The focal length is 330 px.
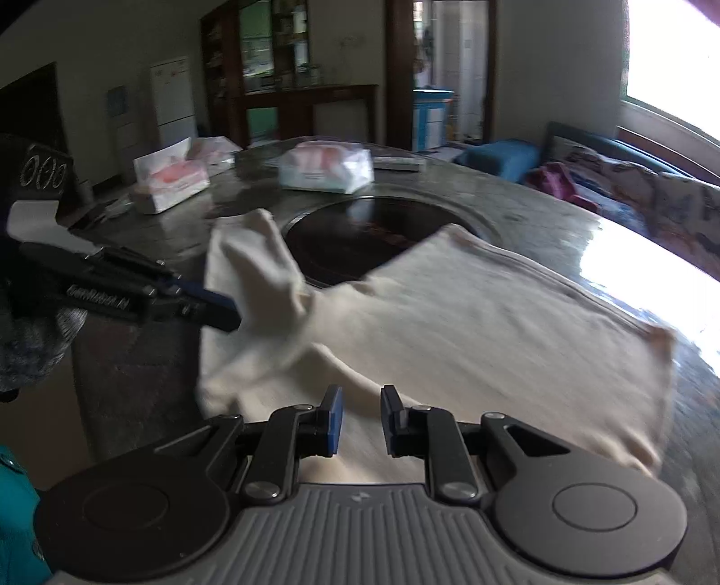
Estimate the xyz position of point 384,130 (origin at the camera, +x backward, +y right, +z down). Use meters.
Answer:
(-2.314, 0.197, -1.394)

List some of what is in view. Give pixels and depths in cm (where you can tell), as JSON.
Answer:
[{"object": "sleeve", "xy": [252, 270], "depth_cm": 31.1}, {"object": "grey stone-look round worktop", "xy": [531, 203], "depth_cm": 47.3}, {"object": "cream-coloured soft cloth garment", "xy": [473, 324], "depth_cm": 25.1}, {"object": "black circular glass inset", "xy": [360, 234]}]

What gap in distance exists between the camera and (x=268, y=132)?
3561 millimetres

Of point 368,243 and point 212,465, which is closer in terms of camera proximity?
point 212,465

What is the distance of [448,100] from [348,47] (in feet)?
4.53

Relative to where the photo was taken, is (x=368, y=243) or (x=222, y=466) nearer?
(x=222, y=466)

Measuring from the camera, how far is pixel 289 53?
8.586 feet

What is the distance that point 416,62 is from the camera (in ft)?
9.32

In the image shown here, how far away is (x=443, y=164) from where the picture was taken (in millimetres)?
619

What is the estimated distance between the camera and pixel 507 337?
0.24m

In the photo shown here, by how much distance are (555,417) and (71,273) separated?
285mm

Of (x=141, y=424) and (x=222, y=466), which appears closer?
(x=222, y=466)

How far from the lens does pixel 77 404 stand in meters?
0.20

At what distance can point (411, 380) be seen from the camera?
212mm

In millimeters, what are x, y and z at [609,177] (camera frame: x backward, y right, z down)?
(-1229, 1252, -666)

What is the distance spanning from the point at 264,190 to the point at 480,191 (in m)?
0.36

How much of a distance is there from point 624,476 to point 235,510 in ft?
0.27

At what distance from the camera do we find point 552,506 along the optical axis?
0.153 ft
